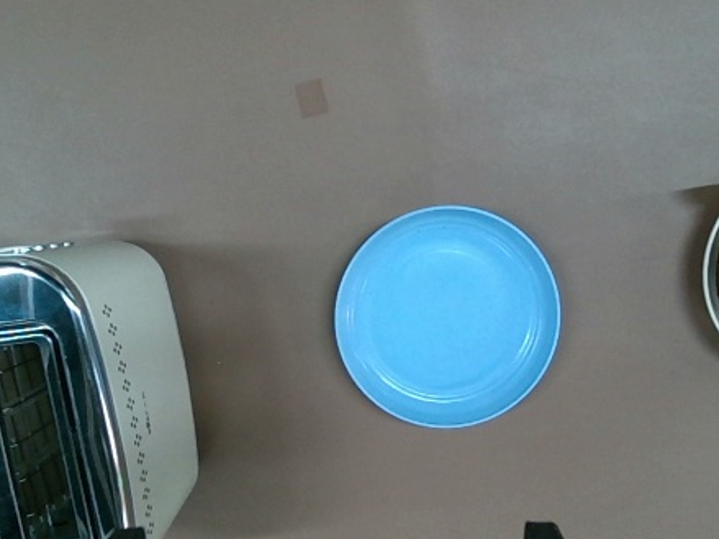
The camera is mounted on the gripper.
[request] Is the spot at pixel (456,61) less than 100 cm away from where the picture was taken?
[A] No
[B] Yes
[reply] B
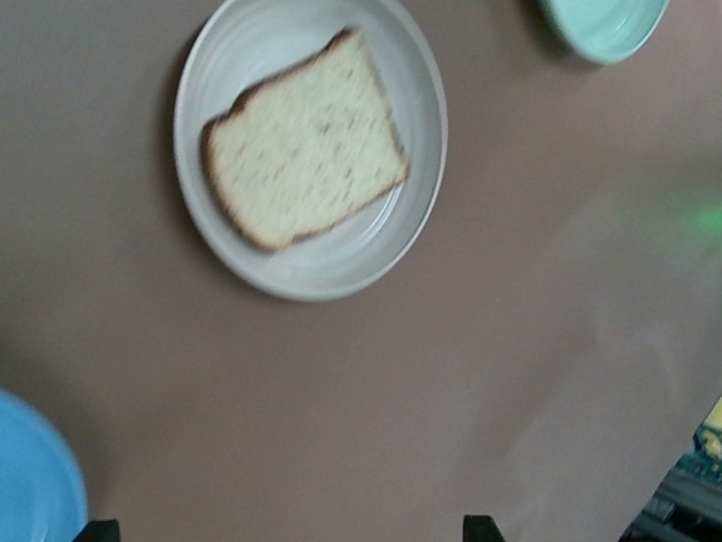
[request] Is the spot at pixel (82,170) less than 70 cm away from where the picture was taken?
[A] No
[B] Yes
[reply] B
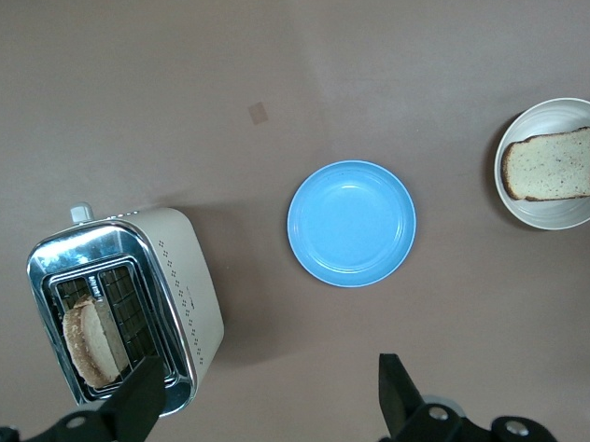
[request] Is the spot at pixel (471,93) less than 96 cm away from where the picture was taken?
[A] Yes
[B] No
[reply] A
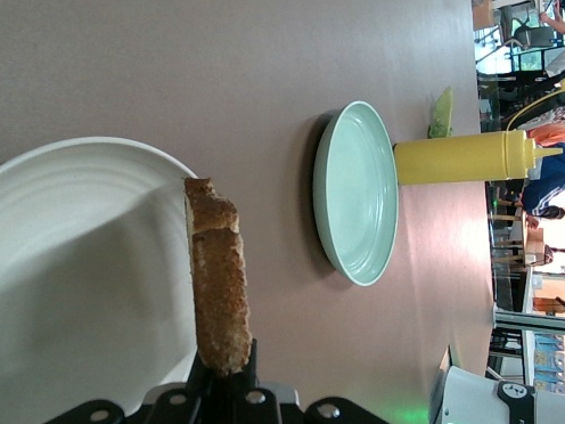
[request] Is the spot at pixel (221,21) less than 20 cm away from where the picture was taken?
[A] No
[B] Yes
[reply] A
